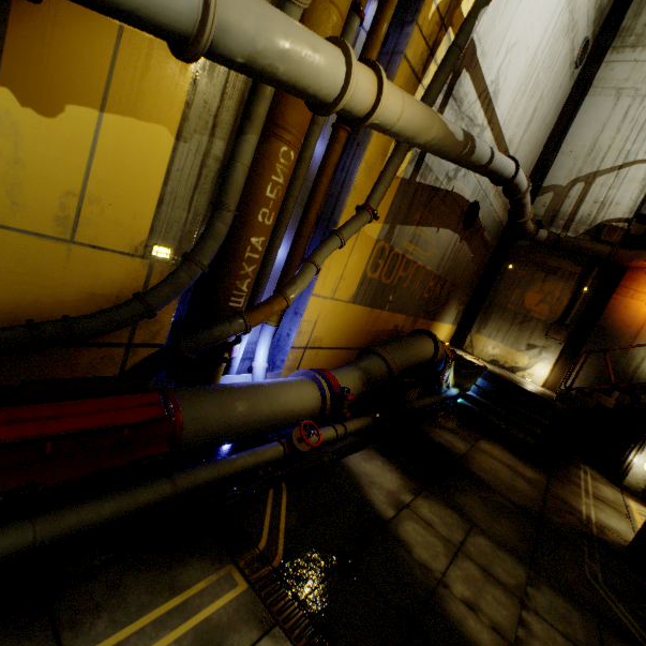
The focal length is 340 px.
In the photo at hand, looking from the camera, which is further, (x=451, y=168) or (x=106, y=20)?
(x=451, y=168)

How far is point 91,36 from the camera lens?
8.94 ft

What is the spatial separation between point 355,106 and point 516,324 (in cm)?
1158

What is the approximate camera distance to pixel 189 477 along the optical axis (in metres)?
3.28

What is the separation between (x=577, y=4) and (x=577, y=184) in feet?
16.3

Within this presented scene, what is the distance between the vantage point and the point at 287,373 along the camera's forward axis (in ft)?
21.5

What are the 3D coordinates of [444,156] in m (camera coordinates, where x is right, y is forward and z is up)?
(1.92, 5.44, 2.63)

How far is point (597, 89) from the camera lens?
11686mm

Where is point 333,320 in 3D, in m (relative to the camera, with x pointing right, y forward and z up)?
(0.22, 7.00, 0.05)

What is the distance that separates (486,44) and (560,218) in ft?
24.3

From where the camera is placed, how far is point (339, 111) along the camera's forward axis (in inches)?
139

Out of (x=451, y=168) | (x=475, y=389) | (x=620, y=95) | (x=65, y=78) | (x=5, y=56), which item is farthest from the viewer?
(x=620, y=95)

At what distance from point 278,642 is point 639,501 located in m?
10.0

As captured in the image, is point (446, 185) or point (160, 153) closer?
point (160, 153)

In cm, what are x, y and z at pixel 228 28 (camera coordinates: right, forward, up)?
(-64, 233, 201)

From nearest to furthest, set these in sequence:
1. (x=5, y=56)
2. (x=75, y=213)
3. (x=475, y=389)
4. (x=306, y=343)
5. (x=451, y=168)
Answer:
(x=5, y=56) < (x=75, y=213) < (x=306, y=343) < (x=451, y=168) < (x=475, y=389)

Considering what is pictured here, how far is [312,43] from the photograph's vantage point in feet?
9.31

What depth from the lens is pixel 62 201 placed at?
302 cm

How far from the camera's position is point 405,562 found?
3.71 meters

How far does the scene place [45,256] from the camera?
309 centimetres

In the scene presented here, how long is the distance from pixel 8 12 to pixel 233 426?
3928mm

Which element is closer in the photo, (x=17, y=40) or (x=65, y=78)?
(x=17, y=40)

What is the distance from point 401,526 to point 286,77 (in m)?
4.93
